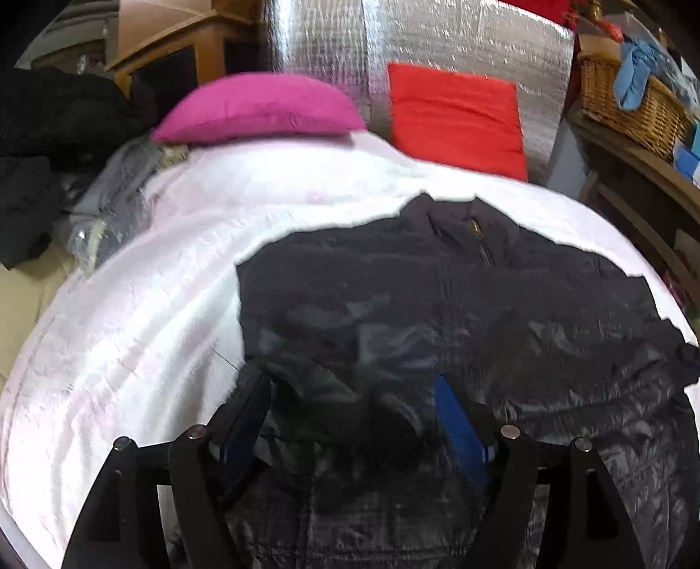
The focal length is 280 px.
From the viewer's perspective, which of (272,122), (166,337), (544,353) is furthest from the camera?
(272,122)

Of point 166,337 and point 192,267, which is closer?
point 166,337

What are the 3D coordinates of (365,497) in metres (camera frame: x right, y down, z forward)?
(0.009, 0.117, 0.120)

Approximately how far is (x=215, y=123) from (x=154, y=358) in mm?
398

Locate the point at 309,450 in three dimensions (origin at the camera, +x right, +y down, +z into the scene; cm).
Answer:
(-2.4, 9.7, 14.0)

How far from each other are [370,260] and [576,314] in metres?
0.223

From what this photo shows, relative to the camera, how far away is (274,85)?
1.308 ft

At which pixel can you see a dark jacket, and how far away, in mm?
[443,310], 221 mm

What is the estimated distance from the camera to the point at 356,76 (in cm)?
67.6

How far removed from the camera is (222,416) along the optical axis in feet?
0.247

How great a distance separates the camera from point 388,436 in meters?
0.148

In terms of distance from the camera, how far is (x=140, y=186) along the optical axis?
15.22 inches

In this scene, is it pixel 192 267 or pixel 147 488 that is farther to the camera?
pixel 192 267

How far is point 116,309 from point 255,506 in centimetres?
28.5

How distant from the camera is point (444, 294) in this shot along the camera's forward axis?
0.234 meters

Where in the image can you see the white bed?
[127, 332]

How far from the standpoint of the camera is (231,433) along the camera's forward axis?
6.8 cm

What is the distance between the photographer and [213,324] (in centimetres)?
22.5

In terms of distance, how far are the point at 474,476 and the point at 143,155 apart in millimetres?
624
